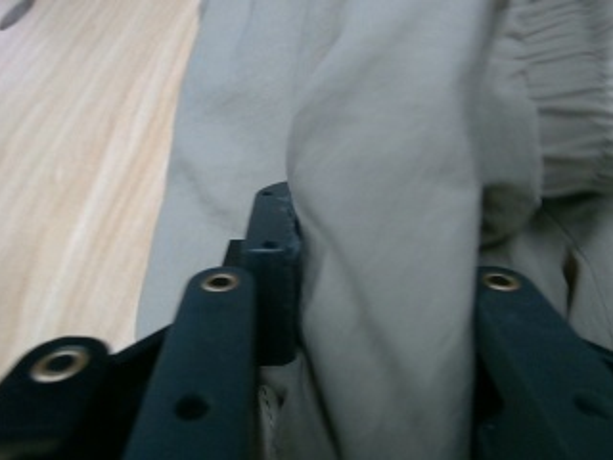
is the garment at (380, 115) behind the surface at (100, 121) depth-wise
nope
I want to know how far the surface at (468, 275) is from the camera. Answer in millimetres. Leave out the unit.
76
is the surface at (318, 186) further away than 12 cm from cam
nope
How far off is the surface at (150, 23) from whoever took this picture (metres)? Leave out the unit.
0.288
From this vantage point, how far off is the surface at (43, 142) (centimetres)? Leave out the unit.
26.8
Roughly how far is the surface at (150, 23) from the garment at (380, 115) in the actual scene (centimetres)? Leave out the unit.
26.4
